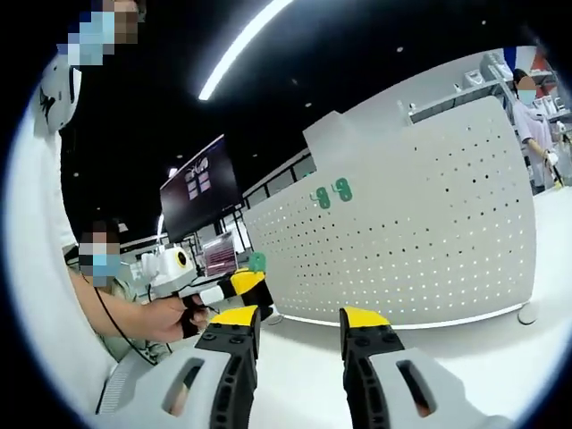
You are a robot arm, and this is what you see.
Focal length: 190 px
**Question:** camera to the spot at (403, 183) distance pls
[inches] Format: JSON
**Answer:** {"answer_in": 10.6}

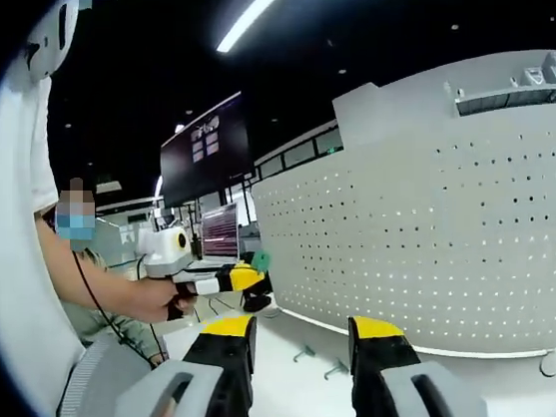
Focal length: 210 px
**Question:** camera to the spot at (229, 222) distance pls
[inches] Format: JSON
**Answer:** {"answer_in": 34.6}

